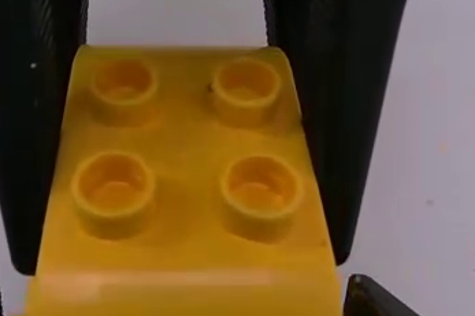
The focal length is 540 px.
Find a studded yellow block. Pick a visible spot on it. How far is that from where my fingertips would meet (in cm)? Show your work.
Where the fingertips would meet: pixel (169, 309), depth: about 9.5 cm
Studded yellow block: pixel (184, 308), depth: about 5.6 cm
Ahead = object depth - fingertip depth = 5.6 - 9.5 = -3.9 cm
Right of the fingertips: about 0.1 cm
Down from the fingertips: about -1.4 cm
Straight-line distance = sqrt(ahead^2 + right^2 + down^2) = sqrt((-3.9)^2 + 0.1^2 + (-1.4)^2) = 4.1 cm
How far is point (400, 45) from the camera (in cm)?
17.5
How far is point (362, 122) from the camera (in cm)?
6.8
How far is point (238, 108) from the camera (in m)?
0.072
